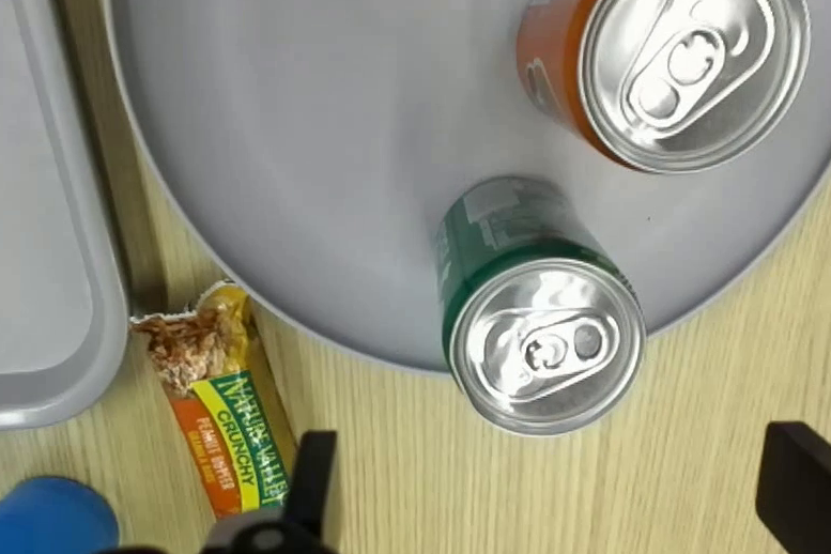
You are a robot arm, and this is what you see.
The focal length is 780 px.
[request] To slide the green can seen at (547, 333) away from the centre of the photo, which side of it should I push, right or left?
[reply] left
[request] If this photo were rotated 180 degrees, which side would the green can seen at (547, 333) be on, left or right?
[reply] left
